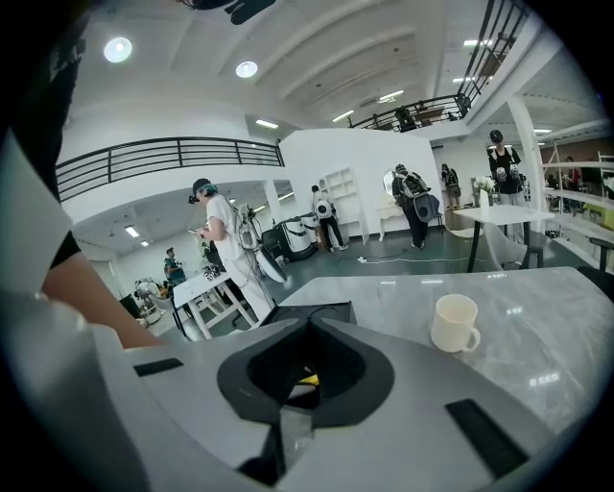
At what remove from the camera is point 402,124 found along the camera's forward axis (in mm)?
3548

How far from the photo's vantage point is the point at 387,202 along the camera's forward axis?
3216 mm

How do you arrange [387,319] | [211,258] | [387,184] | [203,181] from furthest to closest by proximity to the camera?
[387,184] → [211,258] → [203,181] → [387,319]

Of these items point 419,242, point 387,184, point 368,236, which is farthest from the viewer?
point 368,236

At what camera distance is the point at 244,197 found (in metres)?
4.873

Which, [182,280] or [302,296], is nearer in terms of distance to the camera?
[302,296]

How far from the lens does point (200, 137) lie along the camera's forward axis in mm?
2460

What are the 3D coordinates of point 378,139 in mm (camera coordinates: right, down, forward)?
(1647, -2516, 2800)

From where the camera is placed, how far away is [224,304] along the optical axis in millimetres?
1557

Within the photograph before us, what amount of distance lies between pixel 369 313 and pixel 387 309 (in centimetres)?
5.5

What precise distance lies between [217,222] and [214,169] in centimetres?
260.0

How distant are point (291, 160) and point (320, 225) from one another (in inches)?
94.30

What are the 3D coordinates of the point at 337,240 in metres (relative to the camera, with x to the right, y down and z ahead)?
(0.733, -0.129, 3.737)

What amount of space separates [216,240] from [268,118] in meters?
5.745

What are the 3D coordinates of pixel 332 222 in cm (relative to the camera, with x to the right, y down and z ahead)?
(59.5, -59.3, 364.5)

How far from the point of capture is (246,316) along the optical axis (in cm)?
138.9

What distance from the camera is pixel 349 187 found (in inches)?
138.94

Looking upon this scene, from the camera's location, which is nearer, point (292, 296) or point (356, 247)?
point (292, 296)

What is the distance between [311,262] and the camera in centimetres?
337.4

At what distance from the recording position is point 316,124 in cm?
612.9

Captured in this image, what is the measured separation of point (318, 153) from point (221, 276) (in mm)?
3909

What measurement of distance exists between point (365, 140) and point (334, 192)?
154.8 centimetres

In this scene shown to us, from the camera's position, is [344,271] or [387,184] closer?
[344,271]
